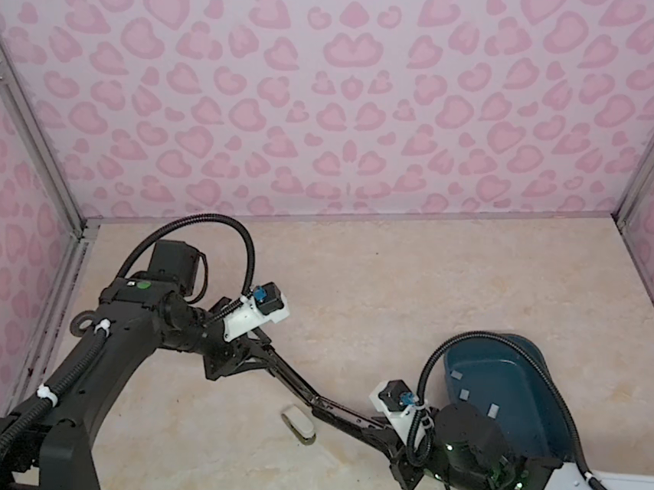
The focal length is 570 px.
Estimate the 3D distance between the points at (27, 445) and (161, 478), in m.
0.448
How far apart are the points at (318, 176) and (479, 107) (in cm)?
34.1
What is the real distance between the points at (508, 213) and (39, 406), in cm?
105.5
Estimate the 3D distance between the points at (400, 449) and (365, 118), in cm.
62.2
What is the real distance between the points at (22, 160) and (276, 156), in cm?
48.0
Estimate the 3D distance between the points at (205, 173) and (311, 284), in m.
0.320
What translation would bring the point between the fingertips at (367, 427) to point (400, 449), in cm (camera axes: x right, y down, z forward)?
3.4, 0.4, -8.8
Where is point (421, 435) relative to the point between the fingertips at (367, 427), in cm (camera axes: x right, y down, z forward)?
6.4, -1.2, -8.1
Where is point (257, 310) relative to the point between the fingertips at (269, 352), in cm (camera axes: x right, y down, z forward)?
-0.5, -7.0, -10.9
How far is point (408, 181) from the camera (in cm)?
120.3
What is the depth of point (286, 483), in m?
0.878
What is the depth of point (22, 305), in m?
1.083
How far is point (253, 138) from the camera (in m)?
1.114
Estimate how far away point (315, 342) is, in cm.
103.9
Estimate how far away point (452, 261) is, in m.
1.166
